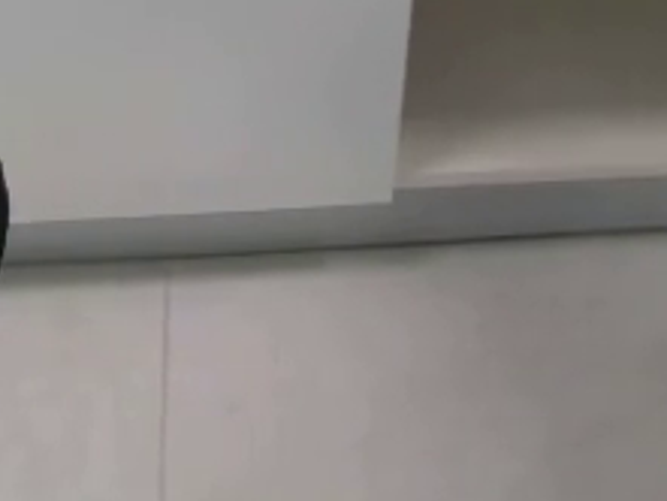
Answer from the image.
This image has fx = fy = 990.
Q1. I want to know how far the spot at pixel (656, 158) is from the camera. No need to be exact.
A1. About 92 centimetres from the camera.

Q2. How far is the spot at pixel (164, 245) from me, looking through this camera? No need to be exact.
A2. The depth is 96 centimetres.

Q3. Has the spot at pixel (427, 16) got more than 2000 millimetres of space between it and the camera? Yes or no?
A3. no

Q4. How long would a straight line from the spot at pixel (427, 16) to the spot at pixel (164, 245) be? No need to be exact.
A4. Estimated: 36 centimetres.

